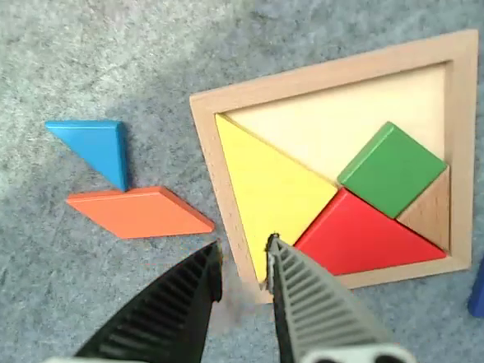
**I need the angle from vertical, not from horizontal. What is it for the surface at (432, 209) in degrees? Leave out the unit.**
87

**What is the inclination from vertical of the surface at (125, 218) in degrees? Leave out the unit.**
85

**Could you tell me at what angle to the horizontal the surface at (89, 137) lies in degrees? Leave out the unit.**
2

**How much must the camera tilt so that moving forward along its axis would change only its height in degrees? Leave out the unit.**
22

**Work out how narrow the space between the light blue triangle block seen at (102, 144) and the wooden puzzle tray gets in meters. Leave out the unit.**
0.033

